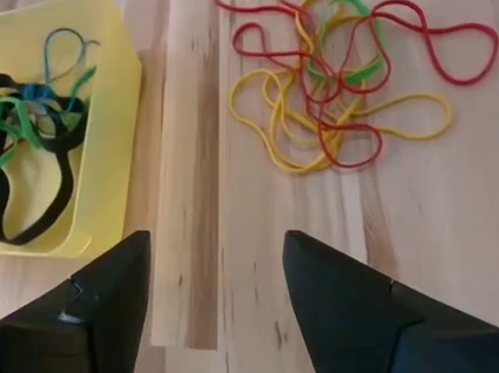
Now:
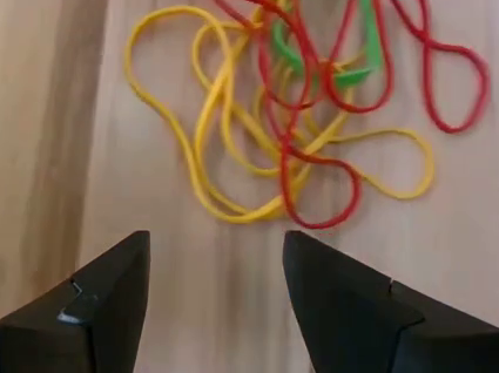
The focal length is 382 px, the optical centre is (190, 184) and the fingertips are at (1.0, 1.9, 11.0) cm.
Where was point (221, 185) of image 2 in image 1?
[287, 155]
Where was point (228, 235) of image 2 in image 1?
[296, 181]
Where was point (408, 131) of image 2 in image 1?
[423, 94]
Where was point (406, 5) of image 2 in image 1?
[403, 16]
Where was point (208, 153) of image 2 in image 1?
[278, 140]
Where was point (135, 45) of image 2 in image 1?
[234, 97]
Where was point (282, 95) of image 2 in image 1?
[317, 97]
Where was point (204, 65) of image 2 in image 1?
[270, 95]
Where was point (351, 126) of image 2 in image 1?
[372, 101]
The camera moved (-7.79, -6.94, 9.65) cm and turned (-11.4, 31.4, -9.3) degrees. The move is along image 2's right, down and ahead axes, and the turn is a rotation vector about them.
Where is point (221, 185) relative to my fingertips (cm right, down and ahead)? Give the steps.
Match in image 1: (287, 155)
Lens distortion: small
With the camera's turn undone = (287, 155) rotated by (11.4, -31.4, 9.3) degrees = (82, 73)
Shift in x = 82 - 221 = -139 px
Pixels from centre = 82 - 190 = -108 px
Depth = (focal length × move right - pixels from centre × move ahead) / shift = (382 × (-7.79) - (-108) × 9.65) / (-139) = (-2975.78 - (-1042.2)) / (-139) = -1933.58 / (-139) = 13.9 cm
Right of the camera = (x - centre x) × depth / focal length = (221 - 190) × 13.9 / 382 = 1.1 cm
Down from the camera = (y - centre y) × depth / focal length = (185 - 184) × 13.9 / 382 = 0.0 cm
Offset = (right, down, depth) - fingertips = (1.1, 0.0, 13.9) - (1.0, 1.9, 11.0) = (0.1, -1.9, 2.9) cm
Between the fingers? no
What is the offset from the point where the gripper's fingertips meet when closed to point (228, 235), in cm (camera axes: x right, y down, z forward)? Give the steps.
Match in image 1: (296, 181)
Lens distortion: small
With the camera's turn undone = (296, 181) rotated by (11.4, -31.4, 9.3) degrees = (87, 102)
Shift in x = 87 - 228 = -141 px
Pixels from centre = 87 - 190 = -103 px
Depth = (focal length × move right - pixels from centre × move ahead) / shift = (382 × (-7.79) - (-103) × 9.65) / (-141) = (-2975.78 - (-993.95)) / (-141) = -1981.83 / (-141) = 14.1 cm
Right of the camera = (x - centre x) × depth / focal length = (228 - 190) × 14.1 / 382 = 1.4 cm
Down from the camera = (y - centre y) × depth / focal length = (235 - 184) × 14.1 / 382 = 1.9 cm
Offset = (right, down, depth) - fingertips = (1.4, 1.9, 14.1) - (1.0, 1.9, 11.0) = (0.4, 0.0, 3.1) cm
Between the fingers? no
